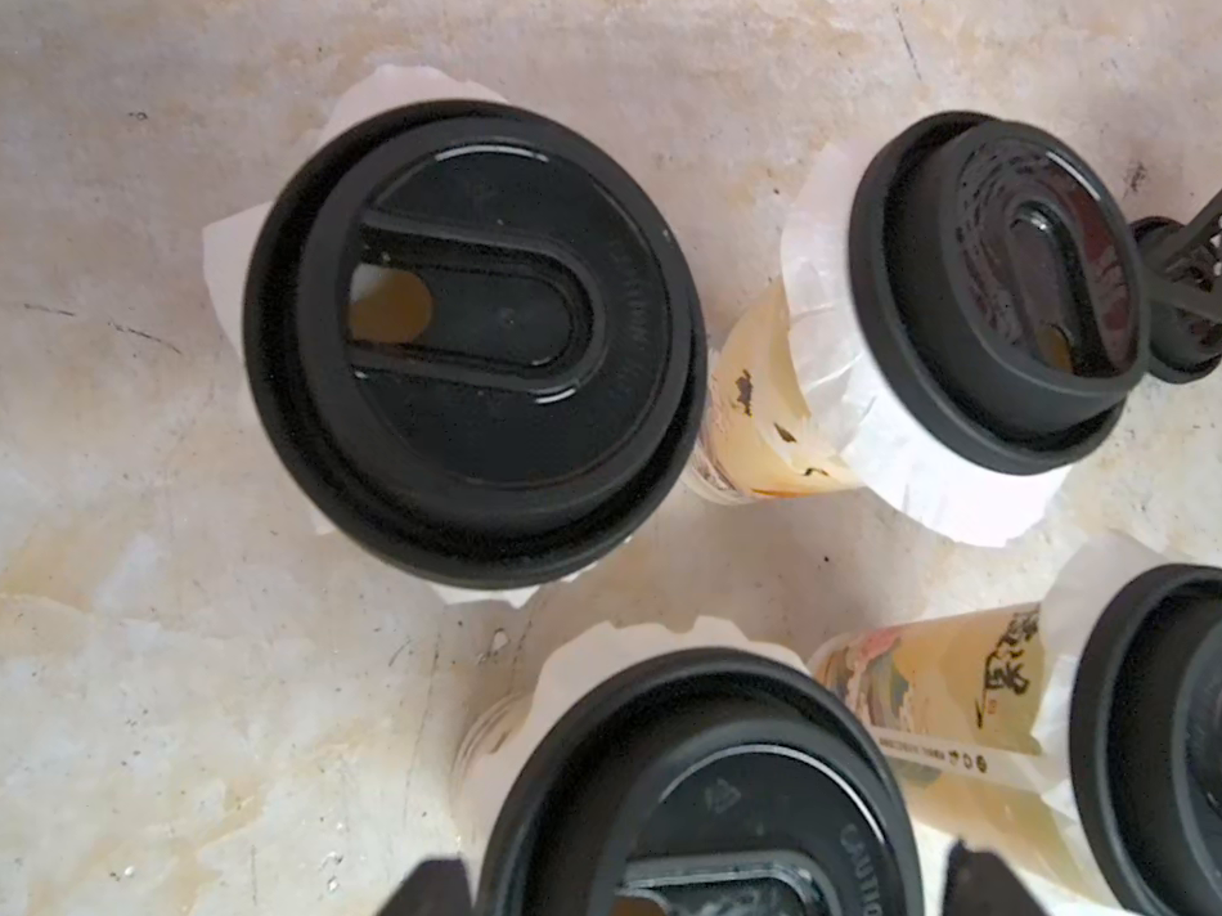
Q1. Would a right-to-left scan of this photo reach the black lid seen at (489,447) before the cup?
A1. no

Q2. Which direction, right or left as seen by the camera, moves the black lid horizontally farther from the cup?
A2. left

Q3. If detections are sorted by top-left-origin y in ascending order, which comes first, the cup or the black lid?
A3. the black lid

